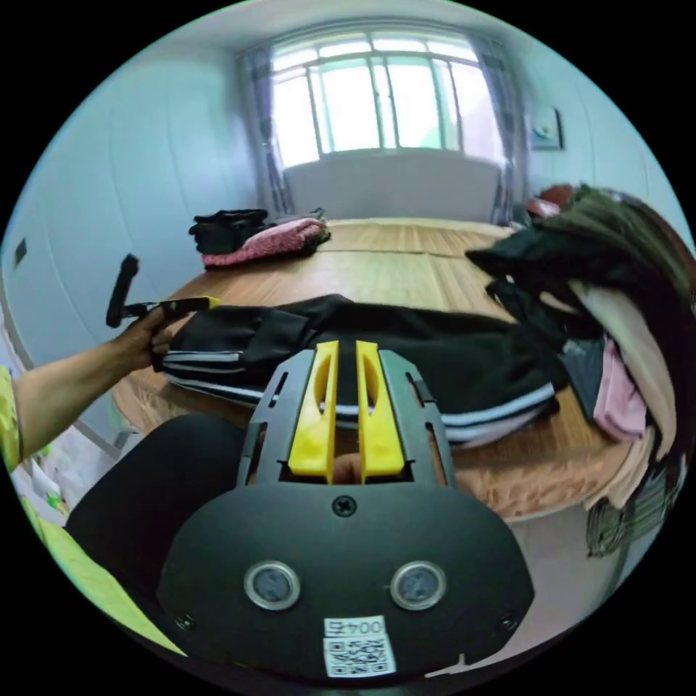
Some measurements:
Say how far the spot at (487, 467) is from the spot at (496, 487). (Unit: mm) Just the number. 50
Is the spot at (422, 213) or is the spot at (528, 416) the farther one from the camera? spot at (422, 213)
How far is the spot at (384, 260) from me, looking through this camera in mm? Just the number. 895
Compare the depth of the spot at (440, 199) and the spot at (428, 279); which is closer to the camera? spot at (428, 279)
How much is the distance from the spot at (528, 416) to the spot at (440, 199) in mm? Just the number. 2856
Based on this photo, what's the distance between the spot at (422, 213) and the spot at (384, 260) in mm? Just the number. 2036
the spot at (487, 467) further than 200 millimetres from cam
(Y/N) Y
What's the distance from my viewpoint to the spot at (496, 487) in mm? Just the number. 251
